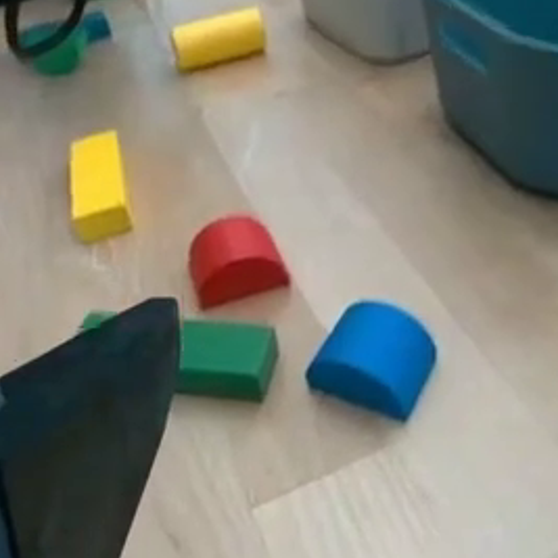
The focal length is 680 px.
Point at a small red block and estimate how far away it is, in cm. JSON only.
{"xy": [237, 266], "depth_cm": 26.5}
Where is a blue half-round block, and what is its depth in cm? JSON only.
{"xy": [370, 368], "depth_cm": 21.4}
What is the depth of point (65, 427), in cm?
7.0
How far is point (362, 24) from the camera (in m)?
0.425
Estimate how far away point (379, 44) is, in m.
0.428
